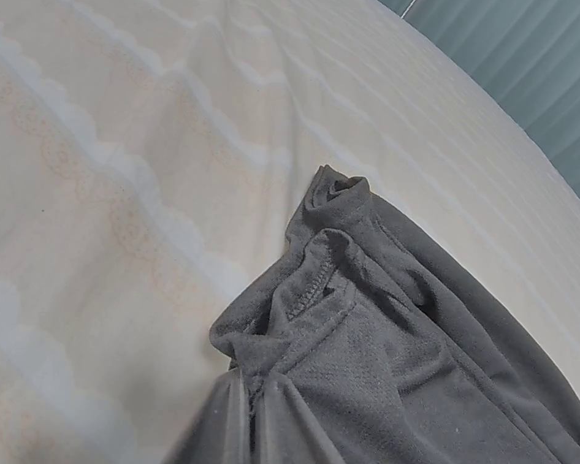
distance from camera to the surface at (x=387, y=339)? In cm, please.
15 cm
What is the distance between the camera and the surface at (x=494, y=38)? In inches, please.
45 in
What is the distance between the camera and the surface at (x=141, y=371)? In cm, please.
10 cm
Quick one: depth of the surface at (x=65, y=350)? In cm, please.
9 cm
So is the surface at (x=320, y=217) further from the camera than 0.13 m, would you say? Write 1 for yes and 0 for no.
1
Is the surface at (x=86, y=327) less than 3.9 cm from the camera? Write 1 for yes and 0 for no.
0
